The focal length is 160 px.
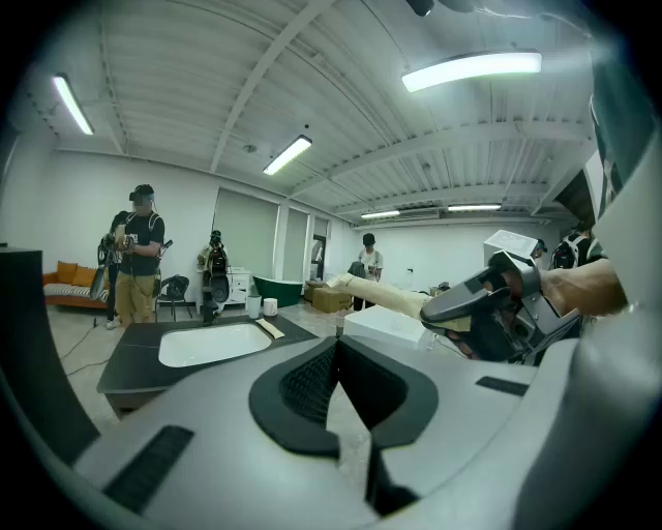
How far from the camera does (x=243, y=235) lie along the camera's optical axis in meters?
3.327

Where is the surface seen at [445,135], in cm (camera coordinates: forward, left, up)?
(139.4, -142.7, 162.2)

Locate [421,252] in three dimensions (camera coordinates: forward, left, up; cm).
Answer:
(446.2, -274.1, 32.2)

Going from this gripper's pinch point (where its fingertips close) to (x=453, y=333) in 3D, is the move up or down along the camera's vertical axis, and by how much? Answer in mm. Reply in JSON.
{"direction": "down", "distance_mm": 40}

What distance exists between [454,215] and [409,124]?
11.784ft

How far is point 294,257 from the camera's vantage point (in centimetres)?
436.6

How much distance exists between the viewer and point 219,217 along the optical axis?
289.9cm

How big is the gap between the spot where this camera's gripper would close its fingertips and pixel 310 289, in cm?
391.1

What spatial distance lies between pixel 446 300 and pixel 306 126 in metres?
2.502

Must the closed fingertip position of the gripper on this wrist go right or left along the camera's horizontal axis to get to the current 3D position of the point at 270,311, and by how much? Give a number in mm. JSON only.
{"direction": "left", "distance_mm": 378}

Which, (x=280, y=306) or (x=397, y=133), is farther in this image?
(x=280, y=306)

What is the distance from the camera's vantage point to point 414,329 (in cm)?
127.9

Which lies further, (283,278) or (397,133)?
(283,278)

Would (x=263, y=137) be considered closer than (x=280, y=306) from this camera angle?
Yes

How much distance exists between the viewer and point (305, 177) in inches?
125.87

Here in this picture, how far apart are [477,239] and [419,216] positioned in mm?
1787

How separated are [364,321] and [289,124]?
263.8 centimetres

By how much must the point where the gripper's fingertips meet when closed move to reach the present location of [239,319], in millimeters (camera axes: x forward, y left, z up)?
(652, 525, -262)

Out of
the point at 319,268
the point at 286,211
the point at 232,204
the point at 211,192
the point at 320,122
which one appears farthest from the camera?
the point at 319,268

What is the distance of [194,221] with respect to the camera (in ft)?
8.073

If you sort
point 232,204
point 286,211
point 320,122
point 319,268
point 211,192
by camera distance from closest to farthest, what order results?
point 320,122
point 211,192
point 232,204
point 286,211
point 319,268

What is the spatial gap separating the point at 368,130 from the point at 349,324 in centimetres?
245.9

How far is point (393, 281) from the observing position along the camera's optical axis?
197.21 inches

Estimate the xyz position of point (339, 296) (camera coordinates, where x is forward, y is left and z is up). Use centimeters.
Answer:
(351.8, -15.5, -78.2)

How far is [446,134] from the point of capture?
4.537 feet

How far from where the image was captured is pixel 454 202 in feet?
11.061

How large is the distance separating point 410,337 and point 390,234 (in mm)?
4550
